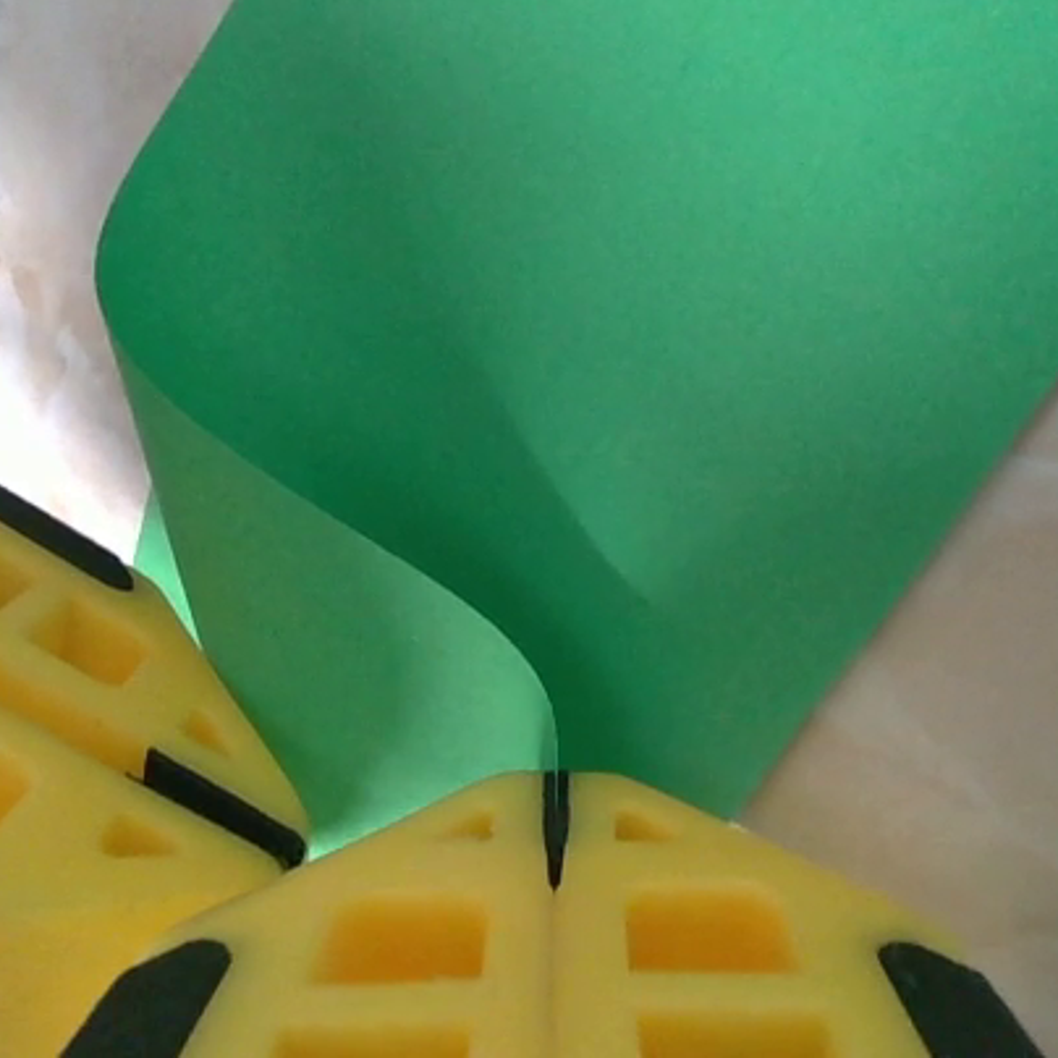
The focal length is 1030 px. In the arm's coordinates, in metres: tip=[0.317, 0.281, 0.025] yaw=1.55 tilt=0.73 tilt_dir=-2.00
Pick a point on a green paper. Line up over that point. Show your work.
Green paper: at (642, 187)
Going straight down, the gripper lands at: (629, 782)
Error right in the image ~ -0.001 m
Error up in the image ~ 0.058 m
Image right, in the arm's axes = (cos(yaw), sin(yaw)) = (cos(1.55), sin(1.55)) = (0.021, 1.000)
Image up, in the arm's axes = (-sin(yaw), cos(yaw)) = (-1.000, 0.021)
Move = error right * image right + error up * image up = -0.001 * (0.021, 1.000) + 0.058 * (-1.000, 0.021) = (-0.058, 0.000) m
New position = tip + move = (0.317, 0.281) + (-0.058, 0.000) = (0.259, 0.281) m
Length of the move = sqrt((-0.058)**2 + 0.000**2) = 0.058 m
Lined up to begin with (within 0.02 m)? 0.058 >= 0.02, so no
